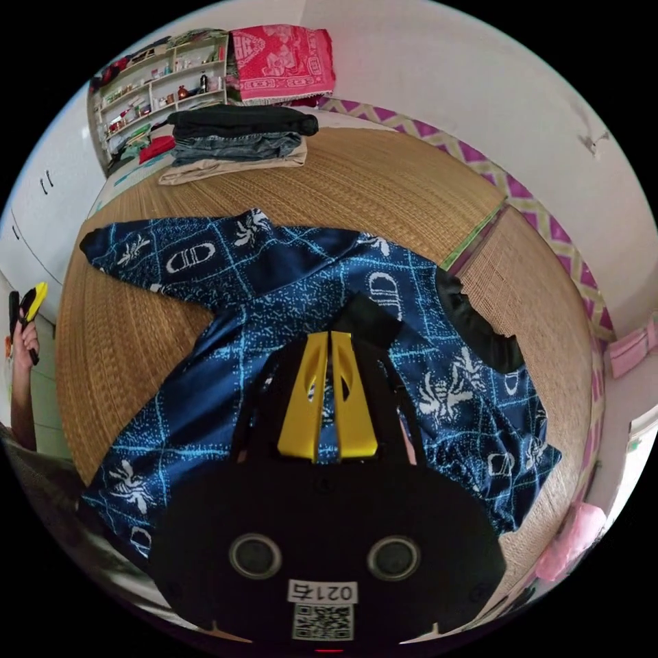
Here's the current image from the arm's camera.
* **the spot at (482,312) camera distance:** 35.4 centimeters
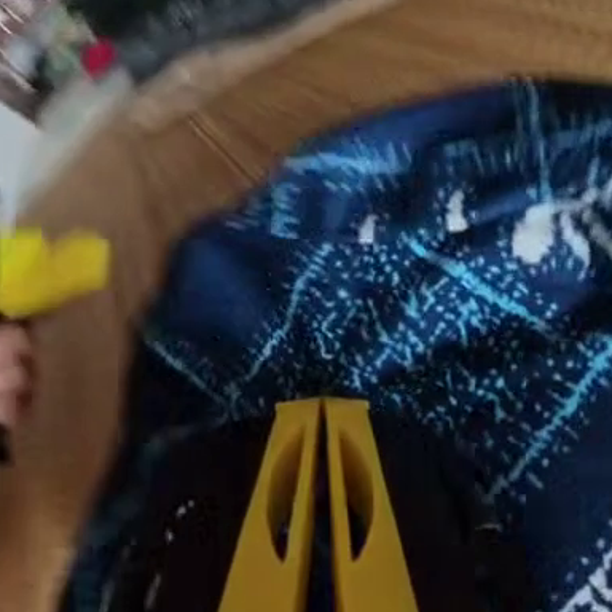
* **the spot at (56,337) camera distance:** 59.5 centimeters
